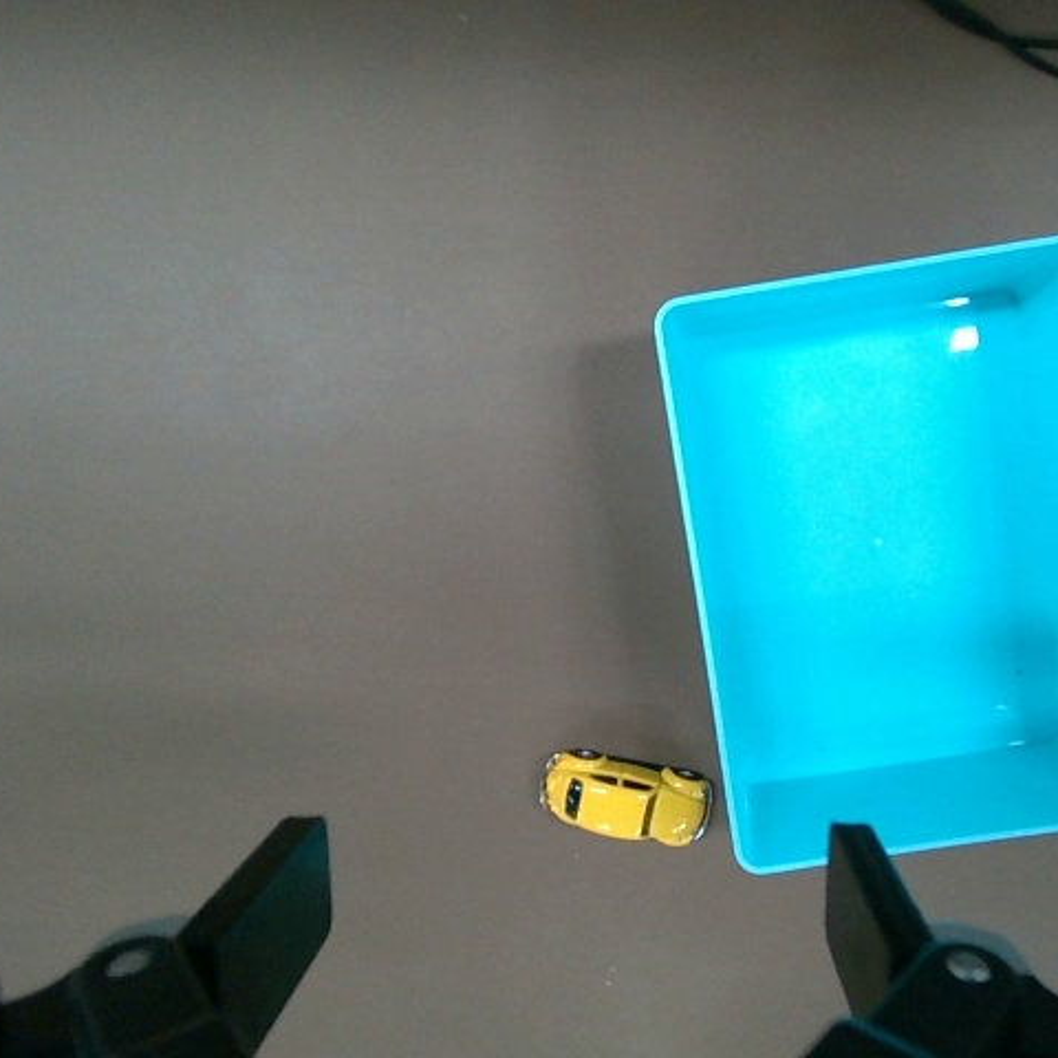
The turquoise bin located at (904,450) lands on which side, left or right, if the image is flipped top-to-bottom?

right

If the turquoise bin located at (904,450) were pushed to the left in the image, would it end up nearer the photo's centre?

yes

